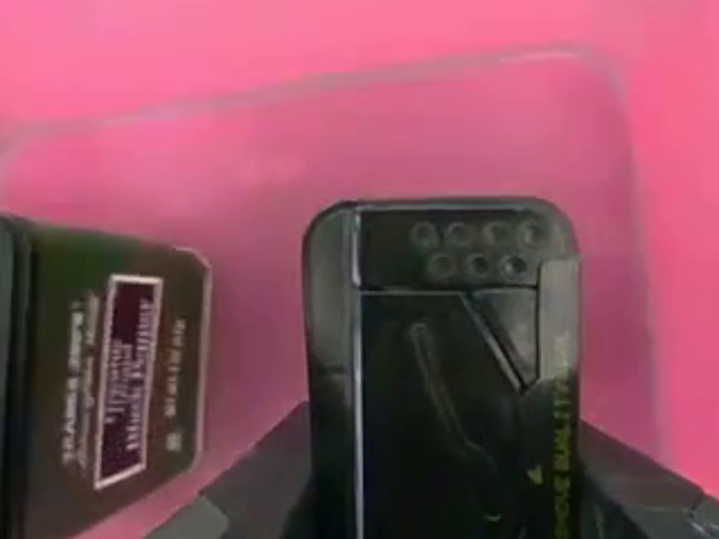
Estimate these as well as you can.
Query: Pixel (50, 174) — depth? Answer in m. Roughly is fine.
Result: 0.20
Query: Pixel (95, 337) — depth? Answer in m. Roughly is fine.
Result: 0.14
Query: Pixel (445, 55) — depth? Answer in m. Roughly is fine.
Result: 0.18
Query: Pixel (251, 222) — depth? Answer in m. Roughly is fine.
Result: 0.19
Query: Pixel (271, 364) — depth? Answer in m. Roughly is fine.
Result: 0.19
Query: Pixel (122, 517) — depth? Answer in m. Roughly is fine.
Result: 0.19
